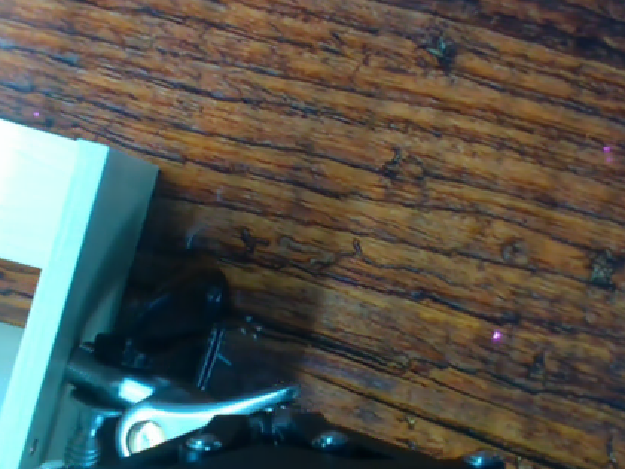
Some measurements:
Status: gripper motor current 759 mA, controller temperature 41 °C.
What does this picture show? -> It shows a brown wood-grain surface seen from a camera, with part of a pale, straight-edged object at the left and dark hardware with a silver lever at the bottom.
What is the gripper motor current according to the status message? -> The gripper motor current is 759 mA.
How far is the spot at pixel <246, 113> to the spot at pixel <362, 201>, in centimetres? Tell me briefly. -> About 9.3 cm.
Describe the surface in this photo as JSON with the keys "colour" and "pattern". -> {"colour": "brown", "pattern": "wood grain with dark streaks"}
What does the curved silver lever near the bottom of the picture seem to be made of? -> It seems to be made of shiny metal.
Say how far the spot at pixel <212, 271> is from the spot at pixel <569, 204>. Measure in centimetres. Tell me briefly. -> roughly 23.9 cm
How far is it from the spot at pixel <539, 386> over to the spot near <63, 310>, in centimetres? Tell me briefly. -> About 32.4 cm.
Which of the spot at pixel <569, 204> and the spot near <63, 310> is at the front, depth-wise? Answer in a sentence. -> The spot near <63, 310> is nearer the lens.
